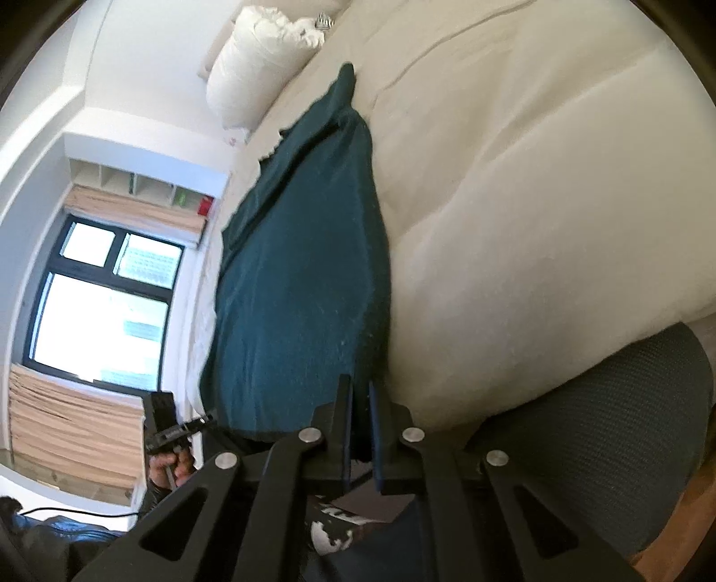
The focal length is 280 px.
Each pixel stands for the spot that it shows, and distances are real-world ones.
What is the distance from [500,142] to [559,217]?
58 millimetres

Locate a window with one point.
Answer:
[103,305]

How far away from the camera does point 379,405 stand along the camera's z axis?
97mm

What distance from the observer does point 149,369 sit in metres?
1.837

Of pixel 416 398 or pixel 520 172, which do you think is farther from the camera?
pixel 416 398

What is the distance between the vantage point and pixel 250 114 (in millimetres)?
1025

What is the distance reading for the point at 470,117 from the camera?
12.7 centimetres

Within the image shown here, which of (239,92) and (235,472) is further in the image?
(239,92)

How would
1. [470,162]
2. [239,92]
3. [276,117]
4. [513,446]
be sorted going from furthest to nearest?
[239,92]
[276,117]
[470,162]
[513,446]

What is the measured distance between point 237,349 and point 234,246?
22.7 centimetres

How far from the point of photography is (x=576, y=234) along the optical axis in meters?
0.071

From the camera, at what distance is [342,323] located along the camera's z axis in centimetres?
17.2

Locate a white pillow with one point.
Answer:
[259, 58]

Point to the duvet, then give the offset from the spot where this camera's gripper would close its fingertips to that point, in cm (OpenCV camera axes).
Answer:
[537, 201], offset (6.9, -7.8, -4.4)

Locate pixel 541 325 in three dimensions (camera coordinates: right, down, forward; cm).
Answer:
(6.6, 0.6, 8.4)

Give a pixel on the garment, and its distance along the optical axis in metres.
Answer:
[304,278], 0.230 metres

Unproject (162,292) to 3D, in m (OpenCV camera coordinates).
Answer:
(-1.761, -0.153, 2.046)

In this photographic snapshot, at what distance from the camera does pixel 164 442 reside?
357mm

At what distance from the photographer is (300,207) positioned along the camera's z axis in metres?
0.277

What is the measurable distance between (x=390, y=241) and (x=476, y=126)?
9.1 centimetres

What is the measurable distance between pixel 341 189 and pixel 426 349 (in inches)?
6.13
